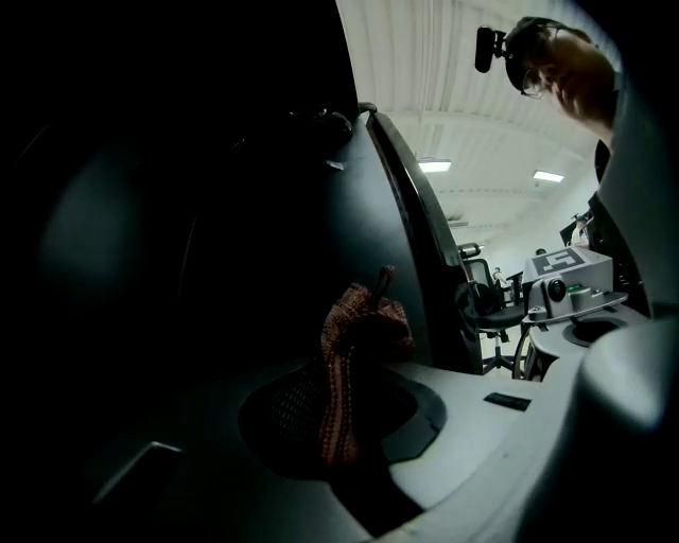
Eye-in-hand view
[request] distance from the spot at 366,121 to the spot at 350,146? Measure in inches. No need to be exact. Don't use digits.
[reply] five inches
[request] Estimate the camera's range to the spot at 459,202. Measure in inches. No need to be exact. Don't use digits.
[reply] one hundred fourteen inches
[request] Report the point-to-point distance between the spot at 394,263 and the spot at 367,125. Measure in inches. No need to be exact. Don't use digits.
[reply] eleven inches
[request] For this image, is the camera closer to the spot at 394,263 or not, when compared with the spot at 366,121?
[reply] yep
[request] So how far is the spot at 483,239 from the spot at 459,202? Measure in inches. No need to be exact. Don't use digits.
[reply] seventy-one inches
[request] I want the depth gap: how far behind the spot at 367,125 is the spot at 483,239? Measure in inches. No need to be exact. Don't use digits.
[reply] one hundred thirty-six inches
